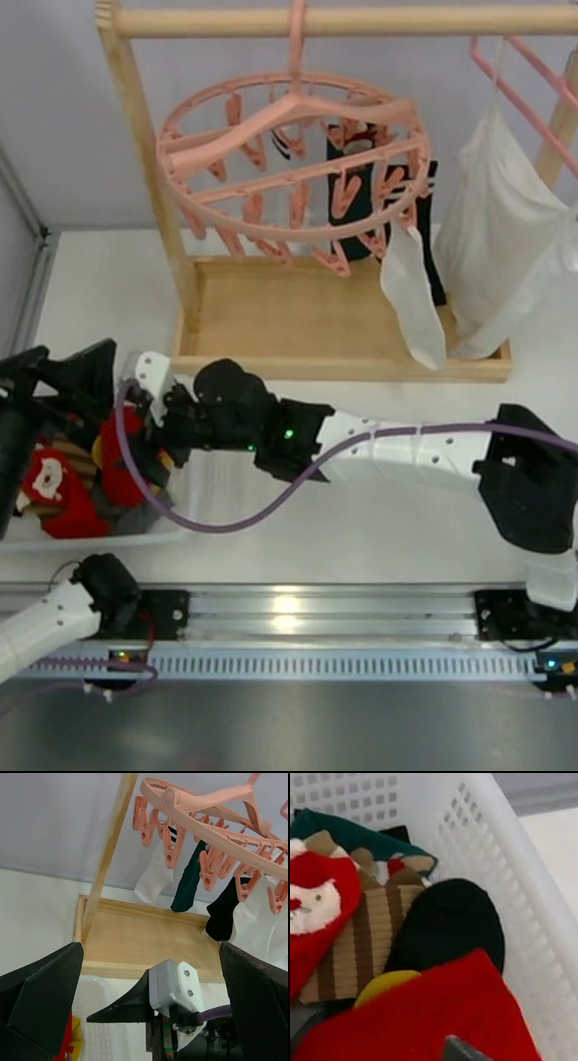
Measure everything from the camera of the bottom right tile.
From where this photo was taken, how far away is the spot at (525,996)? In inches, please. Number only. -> 13.0
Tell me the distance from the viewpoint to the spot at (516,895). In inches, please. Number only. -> 13.3
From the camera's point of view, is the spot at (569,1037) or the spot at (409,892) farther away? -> spot at (409,892)
